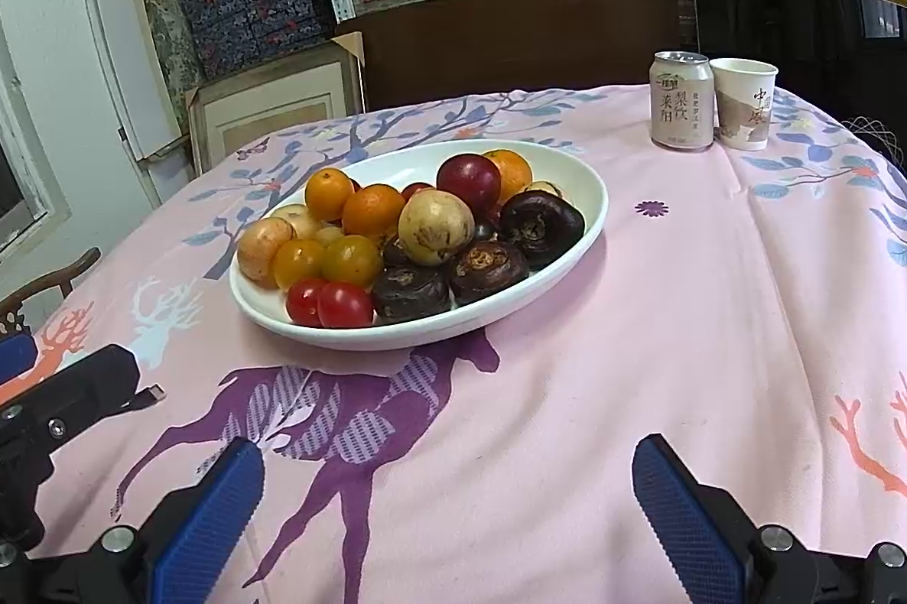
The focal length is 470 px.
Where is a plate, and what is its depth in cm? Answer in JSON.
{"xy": [410, 165], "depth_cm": 40.5}
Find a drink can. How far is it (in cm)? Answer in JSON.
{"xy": [682, 82], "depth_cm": 35.3}
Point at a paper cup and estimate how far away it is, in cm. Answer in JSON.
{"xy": [742, 82], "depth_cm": 33.7}
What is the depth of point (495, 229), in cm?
26.7
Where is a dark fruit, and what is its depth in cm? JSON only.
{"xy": [469, 175], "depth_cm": 26.0}
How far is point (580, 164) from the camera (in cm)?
31.7
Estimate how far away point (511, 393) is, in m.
0.216
